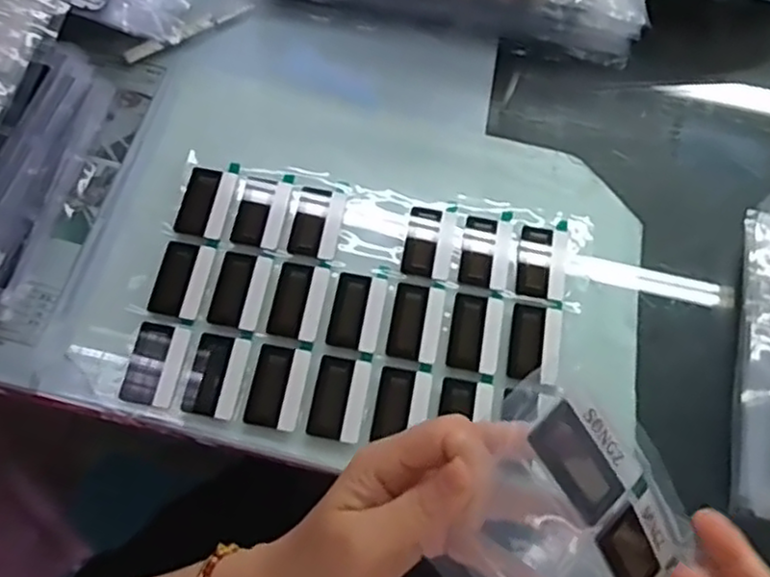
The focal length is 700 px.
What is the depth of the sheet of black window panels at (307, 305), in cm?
47.6
